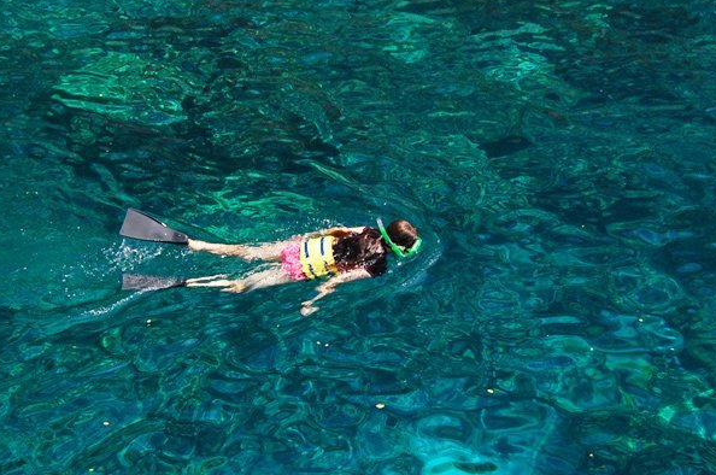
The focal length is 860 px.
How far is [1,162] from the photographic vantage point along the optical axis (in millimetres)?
8422

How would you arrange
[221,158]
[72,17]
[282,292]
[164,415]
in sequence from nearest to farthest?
1. [164,415]
2. [282,292]
3. [221,158]
4. [72,17]

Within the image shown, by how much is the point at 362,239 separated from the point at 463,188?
179cm

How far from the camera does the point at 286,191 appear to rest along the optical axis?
827 cm

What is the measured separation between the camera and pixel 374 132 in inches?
358

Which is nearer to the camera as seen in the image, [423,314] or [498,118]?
[423,314]

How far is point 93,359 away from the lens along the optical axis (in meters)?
6.35

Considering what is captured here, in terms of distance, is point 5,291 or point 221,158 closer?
point 5,291

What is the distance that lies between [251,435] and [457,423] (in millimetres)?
1429

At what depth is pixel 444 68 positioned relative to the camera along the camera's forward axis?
10258 mm

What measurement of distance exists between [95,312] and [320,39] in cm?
535

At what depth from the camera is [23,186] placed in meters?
8.10

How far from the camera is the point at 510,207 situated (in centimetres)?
810

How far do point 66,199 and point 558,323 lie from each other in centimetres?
457

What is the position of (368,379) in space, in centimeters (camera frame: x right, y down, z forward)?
(7, 104, 630)

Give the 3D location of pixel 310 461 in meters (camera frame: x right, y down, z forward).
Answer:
(-0.32, 1.48, 5.68)

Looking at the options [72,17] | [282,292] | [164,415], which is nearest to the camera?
[164,415]

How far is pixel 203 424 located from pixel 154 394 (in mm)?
472

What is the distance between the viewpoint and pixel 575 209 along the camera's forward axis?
8071 millimetres

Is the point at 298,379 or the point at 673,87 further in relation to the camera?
the point at 673,87

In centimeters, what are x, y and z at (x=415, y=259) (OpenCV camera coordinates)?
(50, 19, 749)

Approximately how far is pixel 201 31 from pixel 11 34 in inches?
94.7

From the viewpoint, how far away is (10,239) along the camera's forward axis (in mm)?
7442
